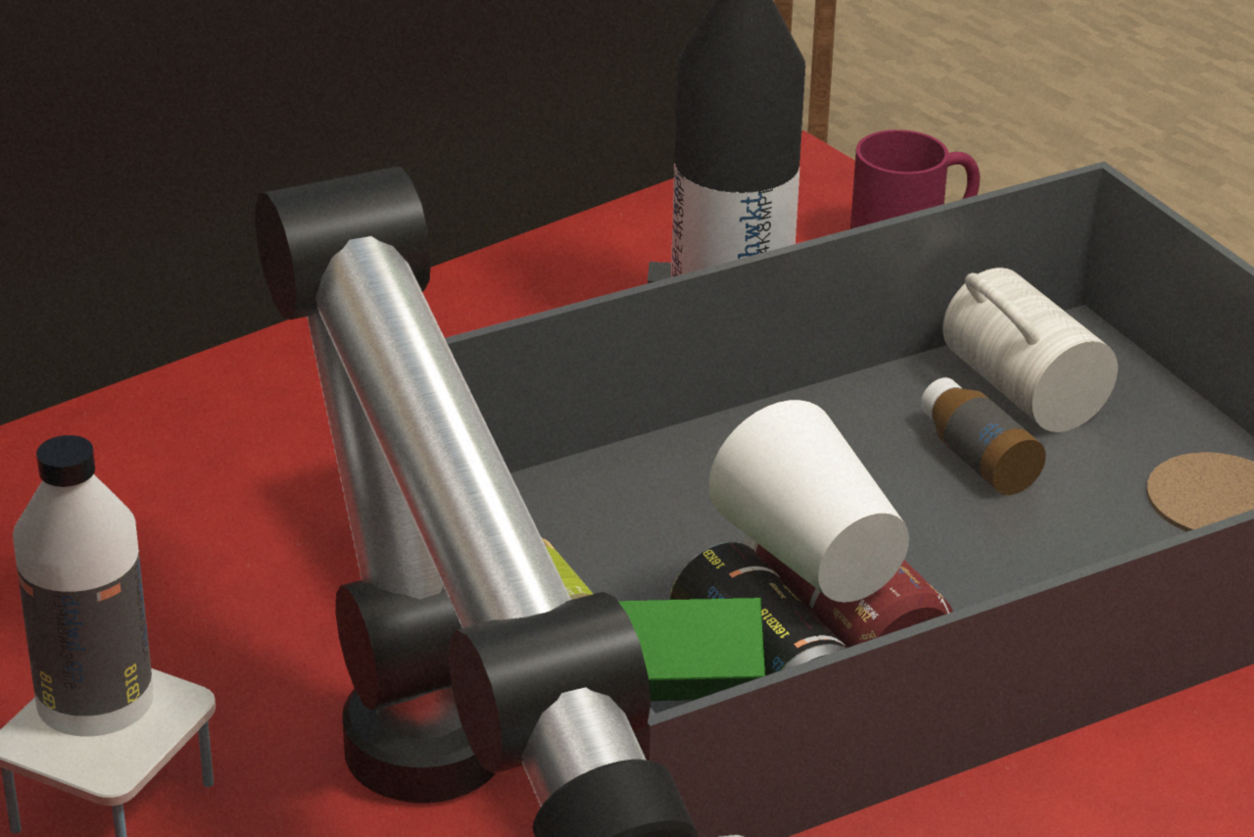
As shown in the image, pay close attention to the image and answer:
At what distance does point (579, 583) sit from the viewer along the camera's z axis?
5.479 ft

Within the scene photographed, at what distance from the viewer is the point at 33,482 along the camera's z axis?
182.2cm

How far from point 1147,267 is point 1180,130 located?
210.7 centimetres

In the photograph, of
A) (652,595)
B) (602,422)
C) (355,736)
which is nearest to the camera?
(355,736)

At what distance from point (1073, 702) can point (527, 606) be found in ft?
1.38

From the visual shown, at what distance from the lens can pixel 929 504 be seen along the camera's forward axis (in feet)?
5.95

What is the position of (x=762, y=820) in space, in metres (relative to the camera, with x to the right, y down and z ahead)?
(0.077, 0.228, 1.527)

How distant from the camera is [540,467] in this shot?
6.041 feet

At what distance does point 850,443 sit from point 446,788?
1.487 feet

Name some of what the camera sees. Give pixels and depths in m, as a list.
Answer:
- bottle (984, 436): 1.814 m
- cup (808, 501): 1.577 m

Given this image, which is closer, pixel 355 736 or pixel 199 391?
pixel 355 736

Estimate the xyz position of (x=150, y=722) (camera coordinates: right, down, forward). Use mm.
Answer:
(-269, 172, 1520)

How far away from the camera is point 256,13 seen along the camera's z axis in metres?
2.01

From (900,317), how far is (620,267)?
9.58 inches

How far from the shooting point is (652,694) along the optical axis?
157.0cm

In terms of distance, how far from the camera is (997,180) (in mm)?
3846

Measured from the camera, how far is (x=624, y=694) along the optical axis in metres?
1.33

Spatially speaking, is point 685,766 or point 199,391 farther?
point 199,391
